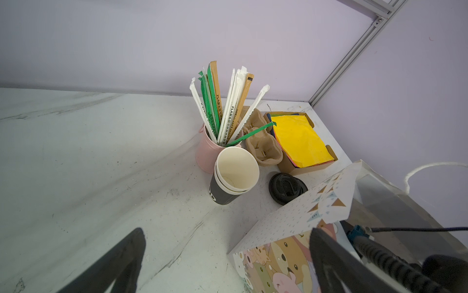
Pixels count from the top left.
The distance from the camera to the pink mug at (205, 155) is 38.8 centimeters.
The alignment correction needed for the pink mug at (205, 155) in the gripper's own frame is 5.9 centimeters left and 10.9 centimeters down.
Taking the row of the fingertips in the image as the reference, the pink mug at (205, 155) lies above it.
